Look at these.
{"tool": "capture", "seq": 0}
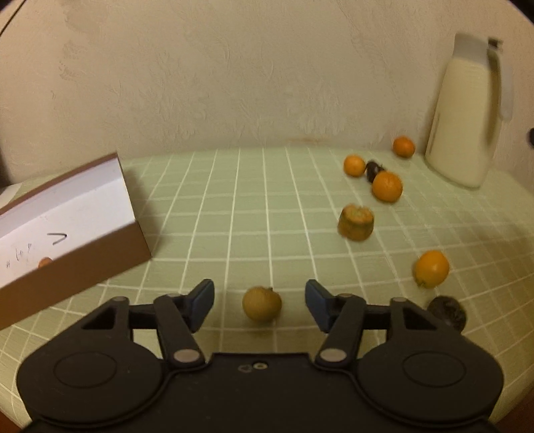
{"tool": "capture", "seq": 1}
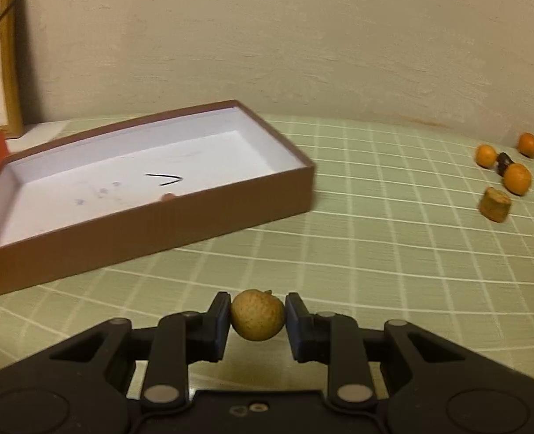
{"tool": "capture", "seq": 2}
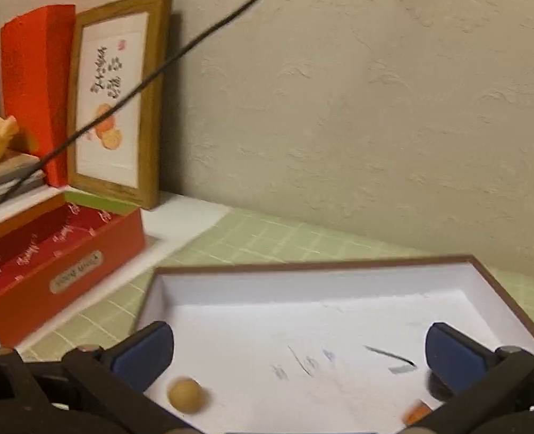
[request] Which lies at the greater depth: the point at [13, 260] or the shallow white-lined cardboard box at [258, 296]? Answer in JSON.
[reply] {"result": "point at [13, 260]"}
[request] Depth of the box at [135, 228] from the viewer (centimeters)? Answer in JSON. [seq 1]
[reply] {"result_cm": 23.1}
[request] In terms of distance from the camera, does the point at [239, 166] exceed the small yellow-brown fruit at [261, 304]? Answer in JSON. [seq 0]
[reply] {"result": true}
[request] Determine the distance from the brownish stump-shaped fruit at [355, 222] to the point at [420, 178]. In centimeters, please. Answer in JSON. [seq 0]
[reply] {"result_cm": 21.4}
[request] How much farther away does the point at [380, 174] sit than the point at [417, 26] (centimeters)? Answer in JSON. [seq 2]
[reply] {"result_cm": 9.2}
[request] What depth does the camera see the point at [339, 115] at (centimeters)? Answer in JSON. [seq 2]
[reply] {"result_cm": 50.2}
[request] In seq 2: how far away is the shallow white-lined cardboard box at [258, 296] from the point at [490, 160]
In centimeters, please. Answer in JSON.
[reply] {"result_cm": 31.7}
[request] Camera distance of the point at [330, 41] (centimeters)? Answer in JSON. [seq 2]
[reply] {"result_cm": 47.1}
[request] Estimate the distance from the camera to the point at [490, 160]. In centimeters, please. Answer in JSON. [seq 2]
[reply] {"result_cm": 42.1}
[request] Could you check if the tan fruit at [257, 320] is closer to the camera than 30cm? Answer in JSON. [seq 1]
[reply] {"result": true}
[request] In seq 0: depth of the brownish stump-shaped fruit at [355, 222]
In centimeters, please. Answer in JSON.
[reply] {"result_cm": 22.2}
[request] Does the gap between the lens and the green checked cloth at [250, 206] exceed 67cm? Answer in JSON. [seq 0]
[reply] {"result": false}
